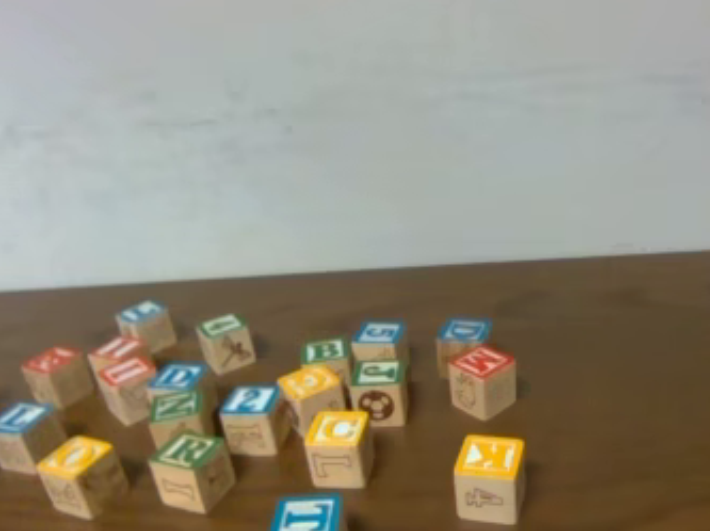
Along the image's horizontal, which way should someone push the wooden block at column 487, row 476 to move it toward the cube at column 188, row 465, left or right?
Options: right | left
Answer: left
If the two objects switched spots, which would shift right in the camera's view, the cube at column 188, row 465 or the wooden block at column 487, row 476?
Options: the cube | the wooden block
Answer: the cube
